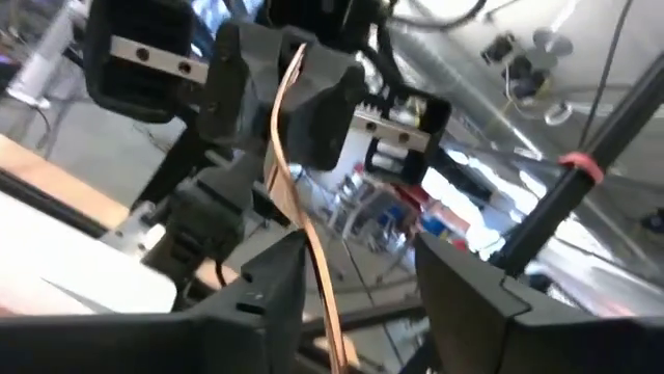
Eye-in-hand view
the point at (321, 80) distance to camera: 161 mm
depth to the point at (595, 31): 2752 mm
the point at (165, 276) depth value: 367 mm
line length the point at (465, 48) to the point at (165, 276): 4288 mm
